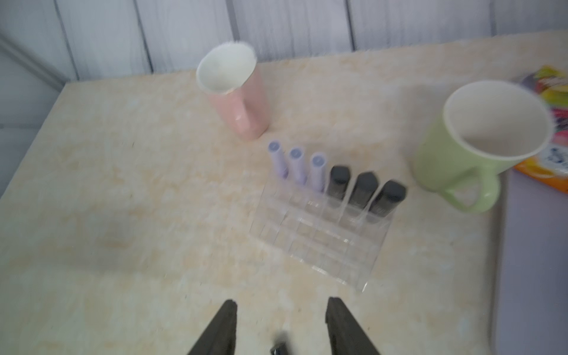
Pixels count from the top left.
hmm, the organizer at (322, 245)... left of my hand or right?
1: right
2: left
=> 1
Along the approach axis, how far is the organizer at (322, 245) ahead of the jaws?
1: 226 millimeters
2: 144 millimeters
=> 2
